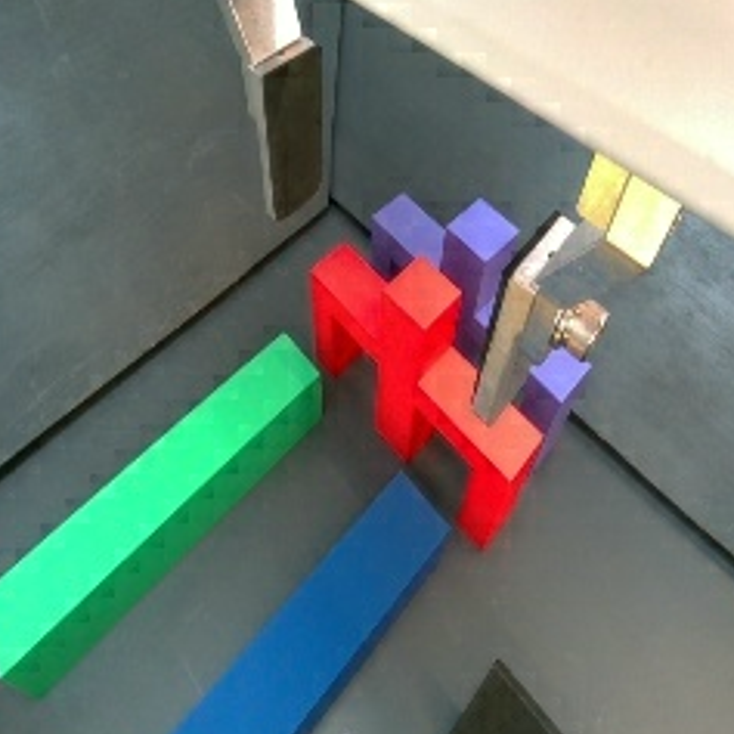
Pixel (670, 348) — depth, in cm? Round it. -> Roughly 31 cm from the viewpoint.
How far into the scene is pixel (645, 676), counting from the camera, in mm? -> It's roughly 262 mm from the lens.
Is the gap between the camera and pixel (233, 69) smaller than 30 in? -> Yes.
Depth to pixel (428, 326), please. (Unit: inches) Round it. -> Pixel (428, 326) sits about 10 in away.
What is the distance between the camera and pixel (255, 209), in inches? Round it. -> I'd say 15 in.
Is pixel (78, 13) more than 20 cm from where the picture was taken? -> Yes.
